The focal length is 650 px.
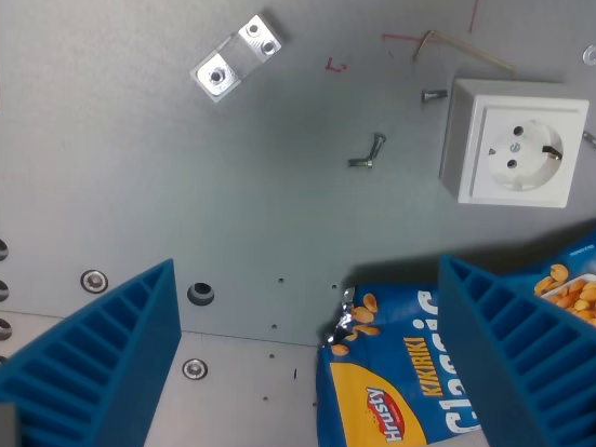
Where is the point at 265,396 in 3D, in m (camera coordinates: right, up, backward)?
(-0.024, -0.127, -0.477)

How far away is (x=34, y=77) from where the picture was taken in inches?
14.95

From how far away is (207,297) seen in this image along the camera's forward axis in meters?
0.443

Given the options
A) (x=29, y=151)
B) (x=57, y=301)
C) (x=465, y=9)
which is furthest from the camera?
(x=57, y=301)

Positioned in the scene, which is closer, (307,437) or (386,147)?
(386,147)

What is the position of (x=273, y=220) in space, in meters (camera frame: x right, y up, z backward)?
(-0.016, 0.002, -0.420)

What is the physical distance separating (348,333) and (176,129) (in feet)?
0.548

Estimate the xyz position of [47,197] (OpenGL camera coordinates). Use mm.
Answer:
(-156, 17, -411)

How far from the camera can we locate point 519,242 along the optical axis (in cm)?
42.8

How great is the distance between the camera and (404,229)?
0.423 m

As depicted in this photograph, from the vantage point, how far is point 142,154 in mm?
400

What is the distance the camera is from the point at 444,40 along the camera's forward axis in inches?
14.65

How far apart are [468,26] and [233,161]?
0.157 meters

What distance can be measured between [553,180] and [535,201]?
14 millimetres

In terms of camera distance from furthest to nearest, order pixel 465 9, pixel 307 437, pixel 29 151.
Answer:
pixel 307 437, pixel 29 151, pixel 465 9

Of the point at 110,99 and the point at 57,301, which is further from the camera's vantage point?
the point at 57,301

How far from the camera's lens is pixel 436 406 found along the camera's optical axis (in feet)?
1.416

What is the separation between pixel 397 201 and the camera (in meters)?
0.414

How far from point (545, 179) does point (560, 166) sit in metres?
0.010

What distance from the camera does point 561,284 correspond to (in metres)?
0.402

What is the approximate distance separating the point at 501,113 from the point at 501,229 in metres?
0.105

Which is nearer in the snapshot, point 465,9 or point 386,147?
point 465,9

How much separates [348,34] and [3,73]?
7.79 inches
